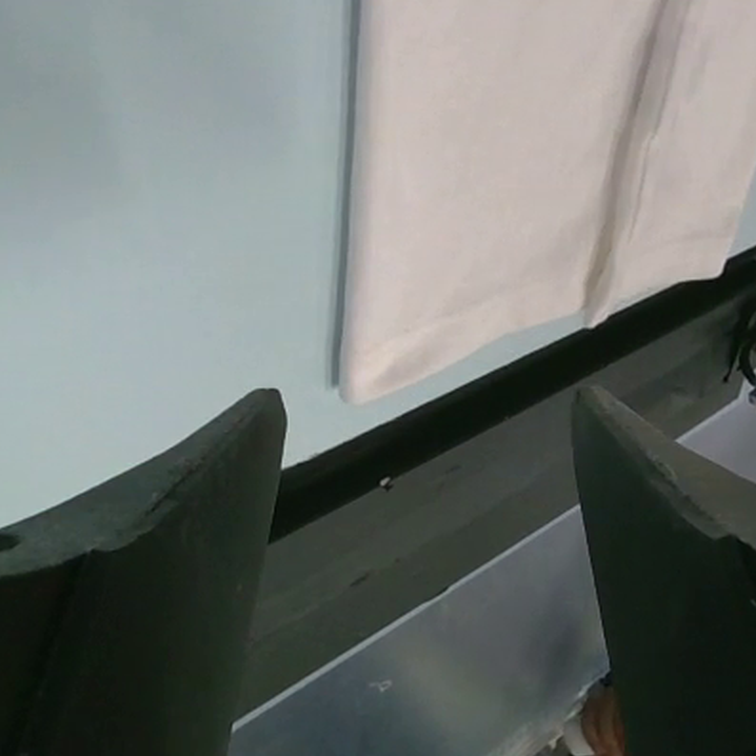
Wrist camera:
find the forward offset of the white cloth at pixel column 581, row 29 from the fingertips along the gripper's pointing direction 6.5 inches
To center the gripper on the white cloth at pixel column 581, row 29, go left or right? Right
